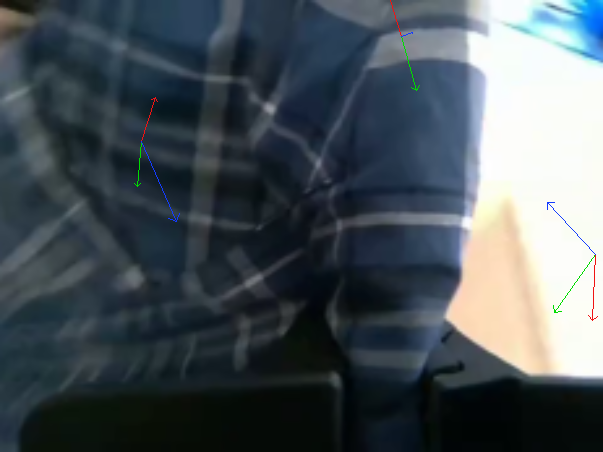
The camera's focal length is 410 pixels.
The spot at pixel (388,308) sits 7 cm from the camera.
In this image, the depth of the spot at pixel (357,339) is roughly 7 cm.
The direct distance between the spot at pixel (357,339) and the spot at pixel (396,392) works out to 1 cm.
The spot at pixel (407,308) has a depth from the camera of 7 cm.
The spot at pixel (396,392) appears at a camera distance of 6 cm.
